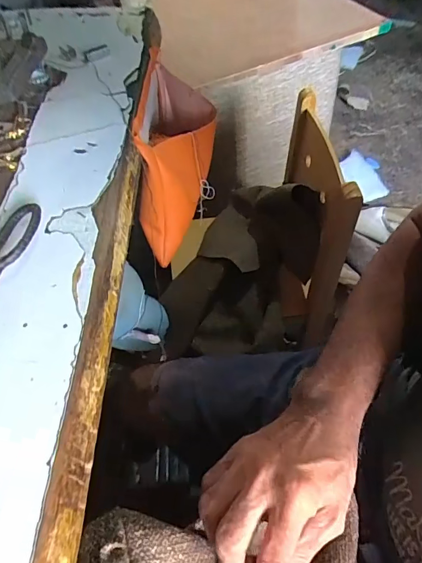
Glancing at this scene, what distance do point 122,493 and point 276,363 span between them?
1.554 feet

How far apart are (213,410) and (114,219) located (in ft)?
0.909

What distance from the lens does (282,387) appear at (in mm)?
483

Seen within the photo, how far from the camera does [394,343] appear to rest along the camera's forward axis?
34.1 cm

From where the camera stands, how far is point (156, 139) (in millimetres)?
533

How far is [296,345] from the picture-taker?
3.184ft

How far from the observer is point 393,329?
34.6 cm

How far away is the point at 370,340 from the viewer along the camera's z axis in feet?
1.137

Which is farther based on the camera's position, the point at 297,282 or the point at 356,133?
the point at 356,133

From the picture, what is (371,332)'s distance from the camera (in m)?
0.350

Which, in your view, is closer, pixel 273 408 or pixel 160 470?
pixel 273 408

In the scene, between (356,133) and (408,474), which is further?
(356,133)

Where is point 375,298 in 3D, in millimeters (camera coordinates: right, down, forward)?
(153, 16, 371)

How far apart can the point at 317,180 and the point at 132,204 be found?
43.8 cm

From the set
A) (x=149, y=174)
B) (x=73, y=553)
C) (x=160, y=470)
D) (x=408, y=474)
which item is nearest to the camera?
(x=73, y=553)

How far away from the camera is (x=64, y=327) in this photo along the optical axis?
0.273m

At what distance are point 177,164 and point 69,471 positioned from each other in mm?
357

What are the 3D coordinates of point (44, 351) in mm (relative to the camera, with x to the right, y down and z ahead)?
(-109, 46, 262)

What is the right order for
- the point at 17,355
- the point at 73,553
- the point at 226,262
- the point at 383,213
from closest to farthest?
the point at 73,553 < the point at 17,355 < the point at 226,262 < the point at 383,213

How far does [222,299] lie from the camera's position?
2.524ft

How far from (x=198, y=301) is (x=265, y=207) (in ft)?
0.734

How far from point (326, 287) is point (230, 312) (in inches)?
7.30

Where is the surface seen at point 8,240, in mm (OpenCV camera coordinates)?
(-157, -32, 310)
